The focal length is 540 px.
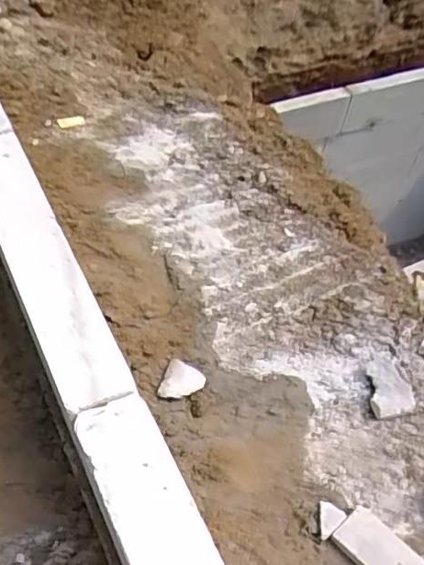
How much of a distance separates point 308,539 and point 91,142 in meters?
1.00

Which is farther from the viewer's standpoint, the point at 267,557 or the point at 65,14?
the point at 65,14

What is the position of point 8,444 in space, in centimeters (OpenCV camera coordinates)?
(-39.2, 31.2, 96.4)

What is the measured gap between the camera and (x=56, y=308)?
0.73 meters

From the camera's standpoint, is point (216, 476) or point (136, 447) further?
point (216, 476)

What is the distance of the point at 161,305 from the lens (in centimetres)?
105.9

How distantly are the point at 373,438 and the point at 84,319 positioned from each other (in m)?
0.52

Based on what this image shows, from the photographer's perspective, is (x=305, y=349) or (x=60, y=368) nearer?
(x=60, y=368)

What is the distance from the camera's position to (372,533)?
0.78 metres

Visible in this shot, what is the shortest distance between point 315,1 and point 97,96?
36.27 inches

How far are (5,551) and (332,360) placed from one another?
67.4 cm

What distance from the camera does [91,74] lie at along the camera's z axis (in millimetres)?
1563

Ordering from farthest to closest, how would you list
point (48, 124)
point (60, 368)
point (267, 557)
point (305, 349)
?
point (48, 124), point (305, 349), point (267, 557), point (60, 368)

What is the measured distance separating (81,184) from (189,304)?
40.3cm

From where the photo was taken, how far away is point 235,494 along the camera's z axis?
805 mm

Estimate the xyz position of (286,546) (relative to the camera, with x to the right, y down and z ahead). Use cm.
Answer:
(11.7, 40.4, 76.6)

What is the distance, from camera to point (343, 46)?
2195 millimetres

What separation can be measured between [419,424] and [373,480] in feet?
0.44

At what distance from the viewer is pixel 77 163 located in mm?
1281

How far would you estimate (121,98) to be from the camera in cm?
150.4

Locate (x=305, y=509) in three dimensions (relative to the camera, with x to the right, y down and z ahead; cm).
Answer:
(14.8, 35.9, 80.2)

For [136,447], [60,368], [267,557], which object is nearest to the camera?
[136,447]

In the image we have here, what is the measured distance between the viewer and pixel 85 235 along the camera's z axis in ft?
3.69
